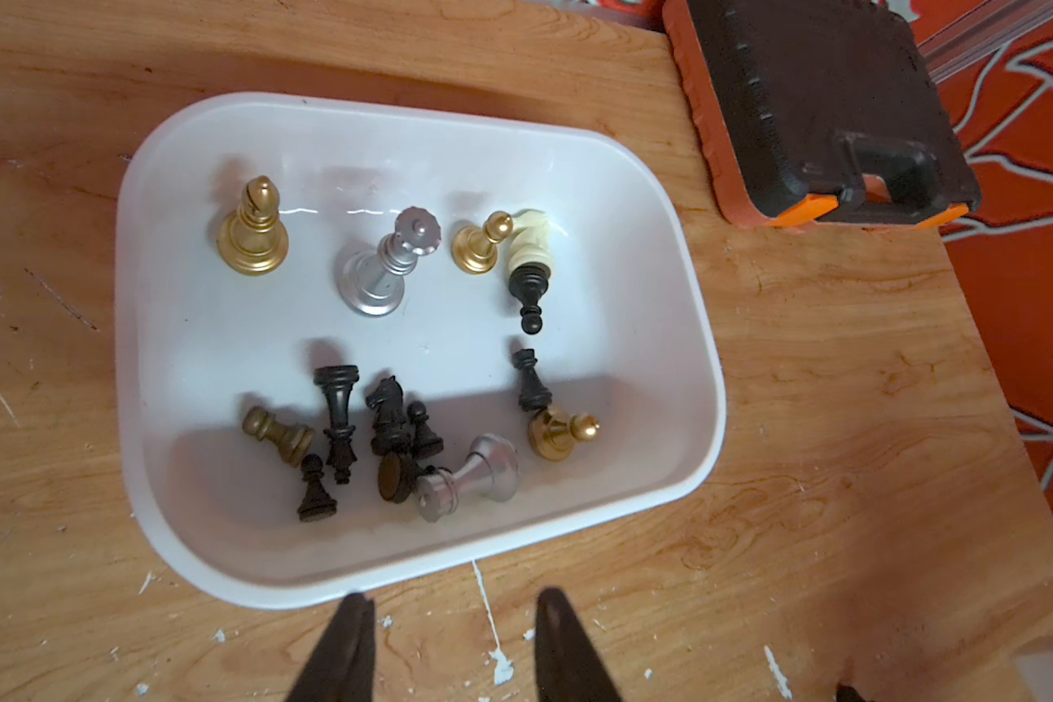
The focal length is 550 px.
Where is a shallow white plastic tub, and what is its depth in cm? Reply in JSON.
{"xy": [223, 337], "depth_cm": 23.1}
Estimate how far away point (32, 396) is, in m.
0.201
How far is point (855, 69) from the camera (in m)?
0.432
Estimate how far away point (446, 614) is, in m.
0.240
